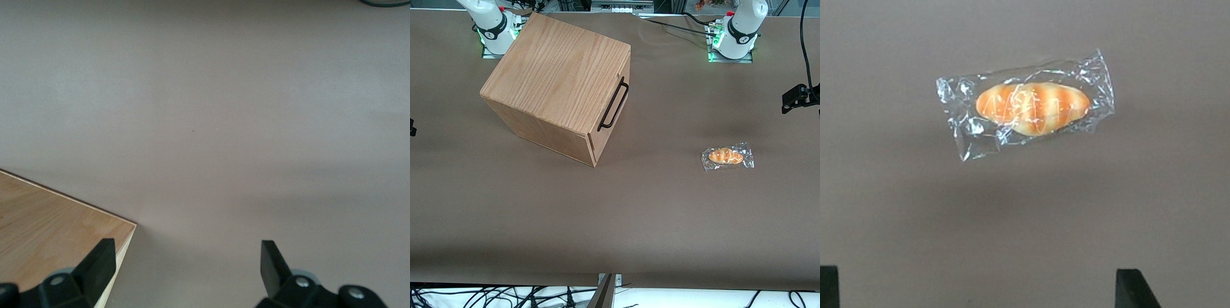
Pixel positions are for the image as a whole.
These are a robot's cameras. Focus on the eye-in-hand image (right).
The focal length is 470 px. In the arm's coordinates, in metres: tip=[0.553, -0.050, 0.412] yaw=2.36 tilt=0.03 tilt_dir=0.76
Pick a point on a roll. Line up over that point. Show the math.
Roll: at (1033, 108)
Spot straight below the gripper: (996, 79)
Gap right in the picture ≈ 0.041 m
Gap up in the picture ≈ -0.030 m
Picture right, in the arm's axes = (cos(yaw), sin(yaw)) = (cos(2.36), sin(2.36)) = (-0.710, 0.704)
Picture up, in the arm's axes = (-sin(yaw), cos(yaw)) = (-0.704, -0.710)
Move = gap right · picture right + gap up · picture up = 0.041 · (-0.710, 0.704) + (-0.030) · (-0.704, -0.710) = (-0.008, 0.050) m
Goal = tip + move = (0.553, -0.050) + (-0.008, 0.050) = (0.545, 0.000) m
Length of the move = √((-0.008)² + 0.050²) = 0.051 m
Already lined up (within 0.02 m)? 0.051 ≥ 0.02, so no
